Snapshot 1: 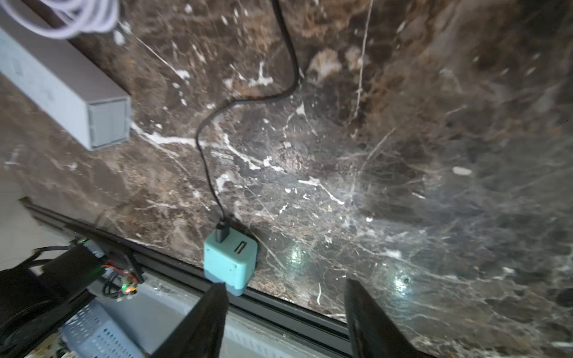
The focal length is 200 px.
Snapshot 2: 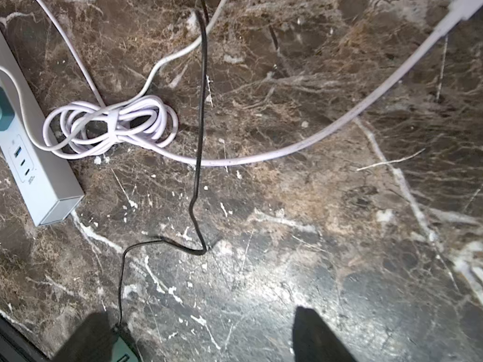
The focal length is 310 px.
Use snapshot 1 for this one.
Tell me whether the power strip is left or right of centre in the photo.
left

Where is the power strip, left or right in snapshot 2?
left

